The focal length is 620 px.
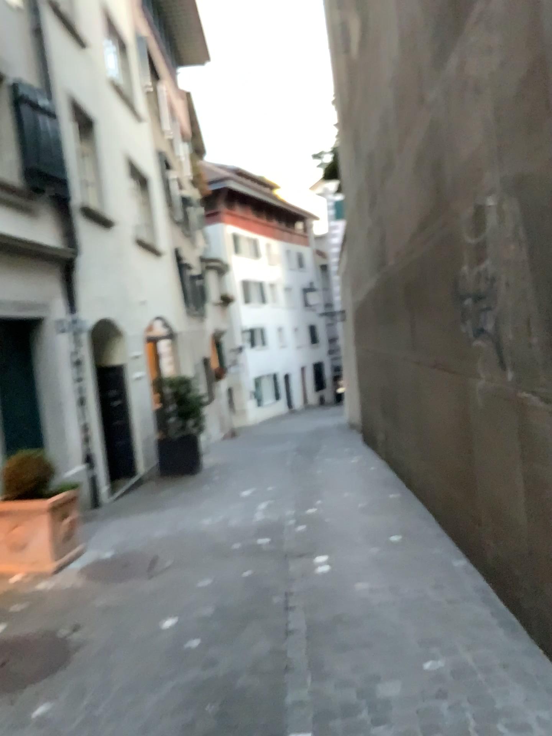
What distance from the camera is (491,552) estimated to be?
10.6 ft

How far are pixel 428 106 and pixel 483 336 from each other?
5.30 feet

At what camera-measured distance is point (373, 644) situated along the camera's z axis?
2961 mm

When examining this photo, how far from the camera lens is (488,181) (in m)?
2.71

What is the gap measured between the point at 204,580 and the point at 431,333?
2268 millimetres

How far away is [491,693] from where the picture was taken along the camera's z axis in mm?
2408

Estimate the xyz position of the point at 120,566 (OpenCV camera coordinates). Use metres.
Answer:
(-1.15, 1.54, 4.61)

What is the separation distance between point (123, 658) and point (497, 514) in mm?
1998

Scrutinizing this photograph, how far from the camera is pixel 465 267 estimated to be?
10.6 feet

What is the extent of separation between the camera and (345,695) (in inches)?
101

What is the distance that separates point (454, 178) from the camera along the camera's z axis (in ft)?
10.8

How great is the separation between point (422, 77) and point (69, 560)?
14.2 ft

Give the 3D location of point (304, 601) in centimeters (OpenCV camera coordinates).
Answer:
(17, 140, 360)

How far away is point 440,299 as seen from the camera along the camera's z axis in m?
3.92

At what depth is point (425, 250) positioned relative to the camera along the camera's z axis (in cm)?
419

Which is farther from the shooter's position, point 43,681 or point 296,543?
point 296,543

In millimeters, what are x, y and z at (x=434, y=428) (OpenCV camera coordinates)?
(1133, 486, 4398)

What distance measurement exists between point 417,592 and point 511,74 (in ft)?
8.78

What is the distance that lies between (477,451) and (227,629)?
165cm
